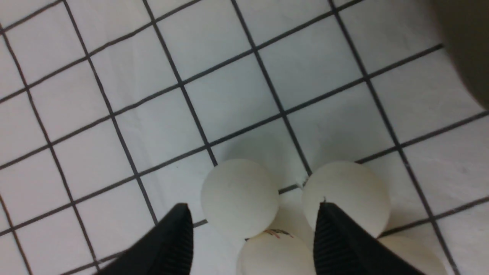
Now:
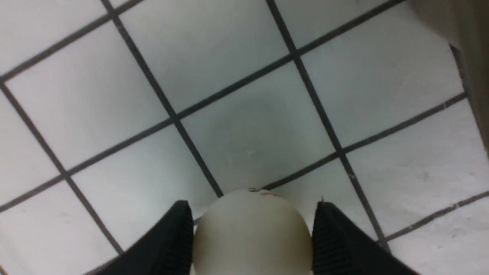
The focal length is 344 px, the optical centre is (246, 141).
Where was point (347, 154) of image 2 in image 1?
[403, 148]
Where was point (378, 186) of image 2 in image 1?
[428, 174]
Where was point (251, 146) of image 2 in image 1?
[333, 137]
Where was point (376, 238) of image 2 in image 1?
[427, 216]
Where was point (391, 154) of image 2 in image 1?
[437, 150]
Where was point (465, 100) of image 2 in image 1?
out of view
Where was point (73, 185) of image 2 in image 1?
[210, 156]
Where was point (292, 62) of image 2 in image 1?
[364, 82]
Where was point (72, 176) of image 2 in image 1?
[211, 150]
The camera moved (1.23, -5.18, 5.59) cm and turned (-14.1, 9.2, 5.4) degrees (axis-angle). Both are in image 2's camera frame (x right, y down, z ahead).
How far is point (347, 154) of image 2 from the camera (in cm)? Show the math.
In image 1: (403, 148)
Lens distortion: small
Without the rotation = (403, 148) rotated by (14.1, -9.2, -5.4) degrees = (340, 52)
Disparity in y = 52 - 154 = -102 px
Pixels from centre = 52 - 141 = -89 px
Depth = (focal length * move down - pixels from centre * move ahead) / disparity = (344 * (-5.18) - (-89) * 5.59) / (-102) = (-1781.92 - (-497.51)) / (-102) = -1284.41 / (-102) = 12.6 cm
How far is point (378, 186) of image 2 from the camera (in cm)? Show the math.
In image 1: (428, 174)
Lens distortion: small
Without the rotation = (428, 174) rotated by (14.1, -9.2, -5.4) degrees = (362, 76)
Disparity in y = 76 - 186 = -110 px
Pixels from centre = 76 - 141 = -65 px
Depth = (focal length * move down - pixels from centre * move ahead) / disparity = (344 * (-5.18) - (-65) * 5.59) / (-110) = (-1781.92 - (-363.35)) / (-110) = -1418.57 / (-110) = 12.9 cm
